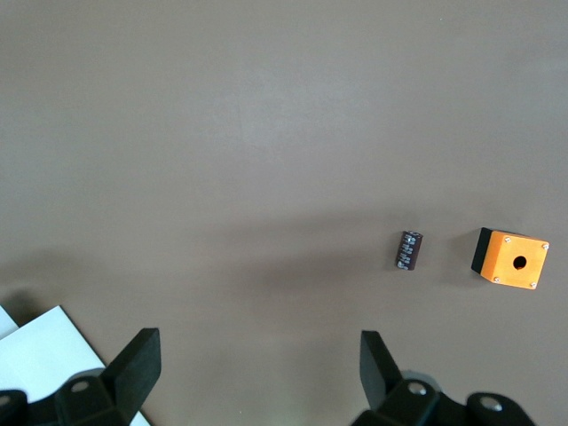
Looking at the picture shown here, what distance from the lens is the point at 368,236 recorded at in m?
0.588

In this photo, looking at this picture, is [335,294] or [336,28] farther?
[335,294]

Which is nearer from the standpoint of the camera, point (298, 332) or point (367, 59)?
point (367, 59)

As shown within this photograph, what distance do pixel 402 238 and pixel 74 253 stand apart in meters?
0.575

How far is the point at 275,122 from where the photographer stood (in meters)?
0.558

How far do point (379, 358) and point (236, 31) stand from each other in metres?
0.545

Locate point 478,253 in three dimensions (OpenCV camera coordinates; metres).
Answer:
(0.327, 0.066, 0.579)

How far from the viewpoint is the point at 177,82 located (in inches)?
21.63

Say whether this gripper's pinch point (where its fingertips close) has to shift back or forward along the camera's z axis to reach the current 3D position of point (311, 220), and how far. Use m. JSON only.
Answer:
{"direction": "forward", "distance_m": 0.421}

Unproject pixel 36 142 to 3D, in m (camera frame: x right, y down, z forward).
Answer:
(-0.418, -0.121, 0.570)

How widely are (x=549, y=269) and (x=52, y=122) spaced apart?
2.896 feet

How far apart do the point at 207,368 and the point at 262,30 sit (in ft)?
1.948

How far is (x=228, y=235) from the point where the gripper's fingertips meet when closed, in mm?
437

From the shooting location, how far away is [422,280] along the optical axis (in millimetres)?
600

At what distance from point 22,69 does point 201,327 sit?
1.715 feet

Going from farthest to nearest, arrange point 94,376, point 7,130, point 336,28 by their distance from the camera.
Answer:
point 7,130 > point 336,28 > point 94,376

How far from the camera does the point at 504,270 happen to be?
530 mm

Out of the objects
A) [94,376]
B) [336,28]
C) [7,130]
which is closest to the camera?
[94,376]

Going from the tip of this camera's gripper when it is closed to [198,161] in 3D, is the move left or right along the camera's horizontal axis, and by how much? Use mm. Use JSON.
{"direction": "left", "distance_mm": 135}

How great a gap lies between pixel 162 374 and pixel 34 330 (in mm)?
227

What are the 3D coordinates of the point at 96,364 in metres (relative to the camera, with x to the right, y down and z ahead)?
(-0.347, 0.274, 0.621)

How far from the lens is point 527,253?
20.68 inches

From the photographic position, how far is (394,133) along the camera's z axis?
558mm

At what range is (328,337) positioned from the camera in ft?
2.036

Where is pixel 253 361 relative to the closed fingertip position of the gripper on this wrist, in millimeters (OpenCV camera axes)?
(-50, 212, 468)

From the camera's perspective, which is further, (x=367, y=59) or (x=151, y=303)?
(x=151, y=303)

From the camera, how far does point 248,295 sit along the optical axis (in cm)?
61.0
